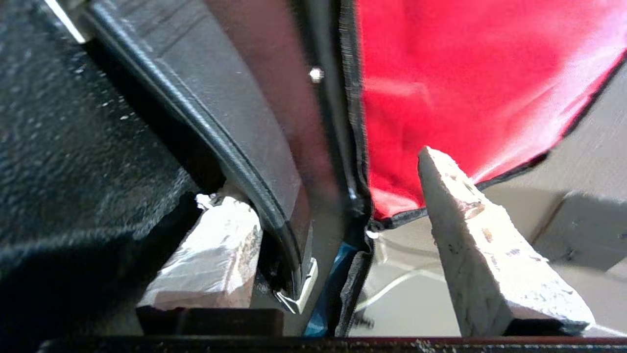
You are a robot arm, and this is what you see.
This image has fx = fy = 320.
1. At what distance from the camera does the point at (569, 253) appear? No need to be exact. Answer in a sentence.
The depth is 41 centimetres.
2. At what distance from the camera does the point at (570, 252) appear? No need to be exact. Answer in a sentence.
The depth is 41 centimetres.
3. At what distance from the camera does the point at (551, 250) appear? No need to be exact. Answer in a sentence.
The depth is 43 centimetres.
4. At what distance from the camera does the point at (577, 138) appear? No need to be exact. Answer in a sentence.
The depth is 29 centimetres.
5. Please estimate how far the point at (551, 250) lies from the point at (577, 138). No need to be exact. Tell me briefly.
Straight line: 21 centimetres.
